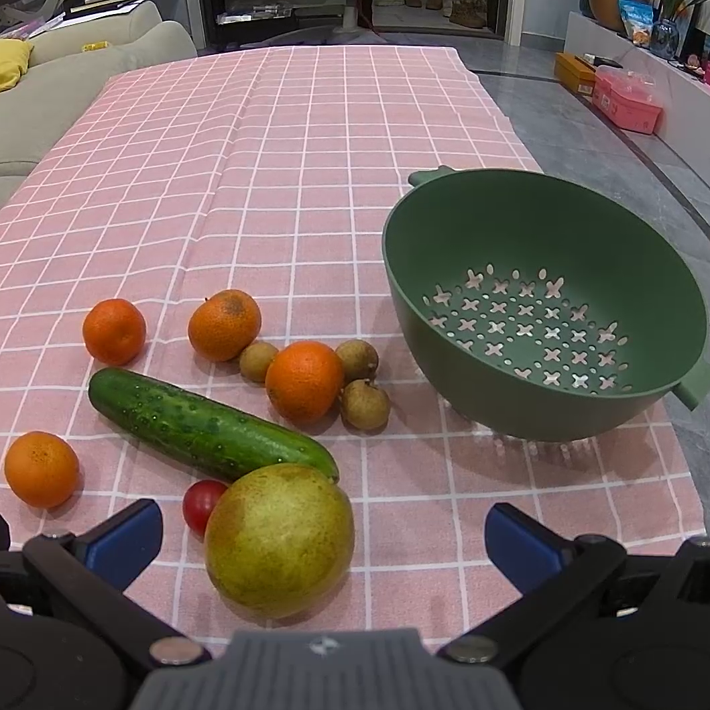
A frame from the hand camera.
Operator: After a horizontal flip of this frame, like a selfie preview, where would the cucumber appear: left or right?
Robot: Right.
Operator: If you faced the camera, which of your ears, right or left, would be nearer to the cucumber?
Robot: Right.
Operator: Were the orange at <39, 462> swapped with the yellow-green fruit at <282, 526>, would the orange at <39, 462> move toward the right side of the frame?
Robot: Yes.
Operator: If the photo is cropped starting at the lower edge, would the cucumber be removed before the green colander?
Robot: Yes.
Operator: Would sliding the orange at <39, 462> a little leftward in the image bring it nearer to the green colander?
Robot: No.
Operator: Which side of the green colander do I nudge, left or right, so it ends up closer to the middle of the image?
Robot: Right.
